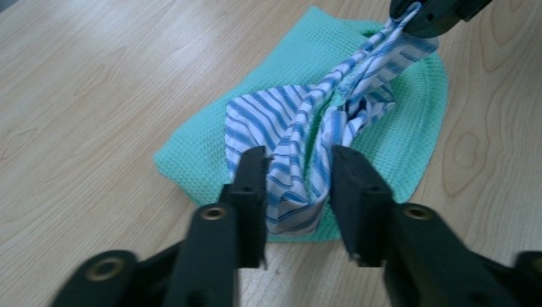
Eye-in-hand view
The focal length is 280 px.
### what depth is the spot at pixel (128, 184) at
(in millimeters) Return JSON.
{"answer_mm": 180}

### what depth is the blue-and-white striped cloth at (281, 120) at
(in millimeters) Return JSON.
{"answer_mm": 151}

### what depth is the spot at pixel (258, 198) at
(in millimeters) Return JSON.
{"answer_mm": 73}

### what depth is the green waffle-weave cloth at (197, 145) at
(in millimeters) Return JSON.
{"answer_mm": 145}

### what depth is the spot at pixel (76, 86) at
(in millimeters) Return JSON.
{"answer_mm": 232}

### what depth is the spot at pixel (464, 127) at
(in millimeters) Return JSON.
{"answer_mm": 166}

